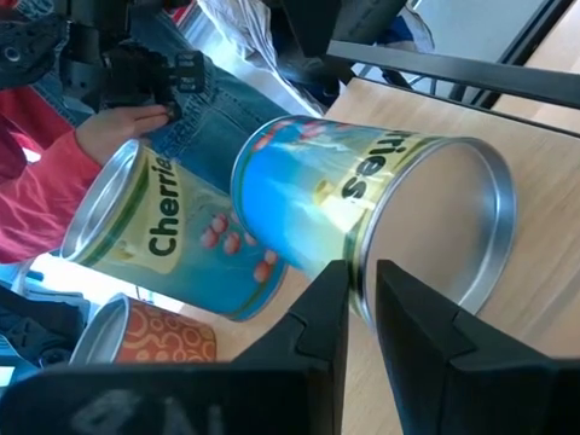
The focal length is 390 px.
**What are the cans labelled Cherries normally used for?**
Cans like these are normally used to store preserved fruit.

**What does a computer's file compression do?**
It makes files smaller so they take up less storage space.

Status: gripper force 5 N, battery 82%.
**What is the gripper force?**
The gripper force is 5 N.

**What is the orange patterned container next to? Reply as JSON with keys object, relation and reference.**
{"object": "orange patterned container", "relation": "next to", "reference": "can labelled Cherries"}

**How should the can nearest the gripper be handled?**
Grip it gently but firmly so that it doesn't dent or slip.

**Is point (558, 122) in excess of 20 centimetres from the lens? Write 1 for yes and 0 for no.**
1

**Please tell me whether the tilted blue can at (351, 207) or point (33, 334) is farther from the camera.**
point (33, 334)

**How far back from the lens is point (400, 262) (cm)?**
about 11.6 centimetres

